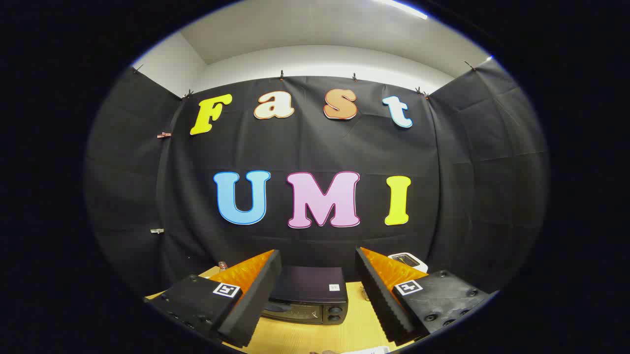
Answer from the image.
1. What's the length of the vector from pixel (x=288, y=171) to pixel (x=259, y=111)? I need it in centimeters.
approx 48.8 cm
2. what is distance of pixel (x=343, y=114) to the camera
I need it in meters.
Roughly 0.881 m.
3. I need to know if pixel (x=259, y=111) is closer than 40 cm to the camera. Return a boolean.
false
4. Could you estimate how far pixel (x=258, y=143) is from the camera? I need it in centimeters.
Pixel (x=258, y=143) sits about 83.1 cm away.
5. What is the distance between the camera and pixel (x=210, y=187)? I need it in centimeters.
I'd say 78.7 cm.
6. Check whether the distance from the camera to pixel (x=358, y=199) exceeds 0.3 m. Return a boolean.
true
